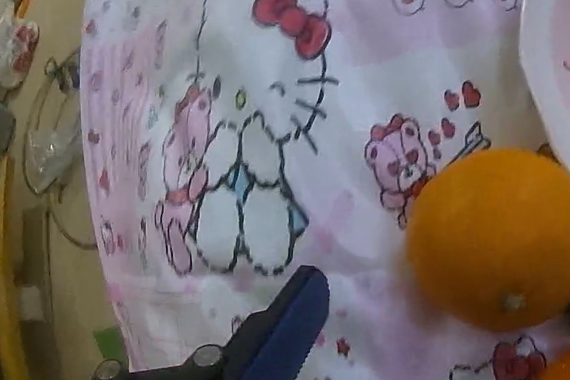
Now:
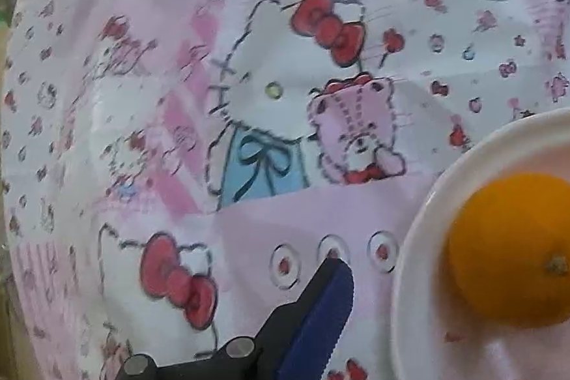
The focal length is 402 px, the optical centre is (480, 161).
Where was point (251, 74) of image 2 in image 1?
out of view
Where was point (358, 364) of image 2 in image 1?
[474, 85]
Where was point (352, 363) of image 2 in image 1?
[467, 85]
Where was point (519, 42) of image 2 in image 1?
out of view
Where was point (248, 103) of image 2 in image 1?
out of view
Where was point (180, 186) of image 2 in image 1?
out of view
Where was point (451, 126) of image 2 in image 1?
out of view
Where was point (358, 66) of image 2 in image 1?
out of view
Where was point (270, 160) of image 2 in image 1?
out of view
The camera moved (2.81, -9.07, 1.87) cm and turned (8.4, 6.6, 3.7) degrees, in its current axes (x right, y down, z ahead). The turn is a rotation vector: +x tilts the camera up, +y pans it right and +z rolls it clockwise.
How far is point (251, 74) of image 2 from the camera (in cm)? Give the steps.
Same point in image 1: out of view, so can't triangulate
Depth ~ 18.7 cm
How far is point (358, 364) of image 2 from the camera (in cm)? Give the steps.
Same point in image 1: (474, 85)
Lens distortion: too large to triangulate
Depth ~ 14.3 cm
